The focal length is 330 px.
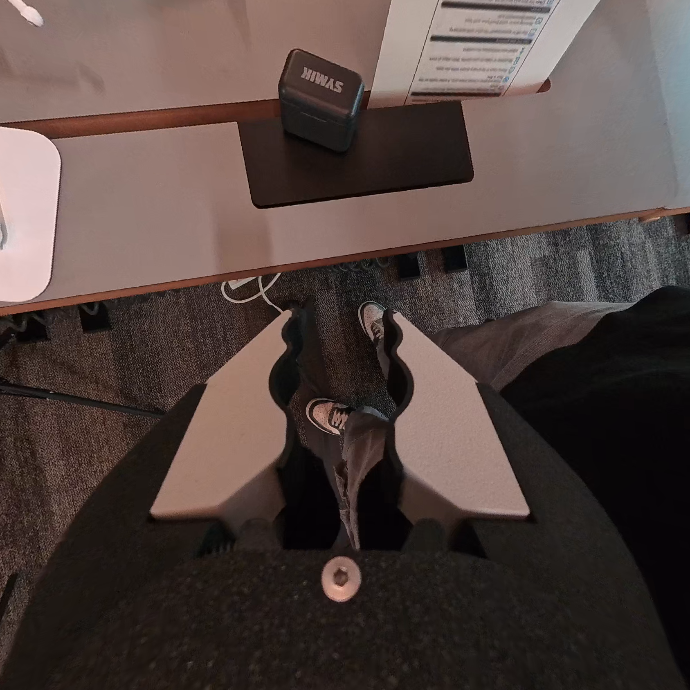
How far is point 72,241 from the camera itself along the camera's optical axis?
334mm

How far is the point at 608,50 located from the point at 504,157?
0.20 meters

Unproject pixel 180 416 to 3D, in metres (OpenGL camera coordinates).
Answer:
(-0.041, -0.018, -0.083)

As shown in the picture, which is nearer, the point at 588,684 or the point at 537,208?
the point at 588,684

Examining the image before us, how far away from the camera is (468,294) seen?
4.015 ft

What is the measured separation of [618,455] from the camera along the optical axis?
0.19m

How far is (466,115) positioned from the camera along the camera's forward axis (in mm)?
389

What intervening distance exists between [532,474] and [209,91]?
0.45m

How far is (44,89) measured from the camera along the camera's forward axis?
0.34m

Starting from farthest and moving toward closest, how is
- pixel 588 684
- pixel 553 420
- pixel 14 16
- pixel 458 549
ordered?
pixel 14 16, pixel 553 420, pixel 458 549, pixel 588 684

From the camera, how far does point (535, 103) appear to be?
40.0 cm

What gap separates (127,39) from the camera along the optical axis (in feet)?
1.14

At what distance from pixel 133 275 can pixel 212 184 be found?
12.5 cm

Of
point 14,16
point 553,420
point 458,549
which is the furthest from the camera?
point 14,16

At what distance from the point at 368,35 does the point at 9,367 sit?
133.1 centimetres

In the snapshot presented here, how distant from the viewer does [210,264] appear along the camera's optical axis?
35.0 centimetres

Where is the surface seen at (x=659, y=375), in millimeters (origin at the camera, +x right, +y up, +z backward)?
(204, -20, -213)

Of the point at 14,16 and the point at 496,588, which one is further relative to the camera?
the point at 14,16

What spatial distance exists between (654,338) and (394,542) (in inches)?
11.44

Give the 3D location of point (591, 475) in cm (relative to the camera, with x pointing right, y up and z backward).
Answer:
(14.8, -7.8, -19.6)

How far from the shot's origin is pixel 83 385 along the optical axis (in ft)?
3.47

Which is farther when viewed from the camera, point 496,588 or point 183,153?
point 183,153

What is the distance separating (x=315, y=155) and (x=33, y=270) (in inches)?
12.13
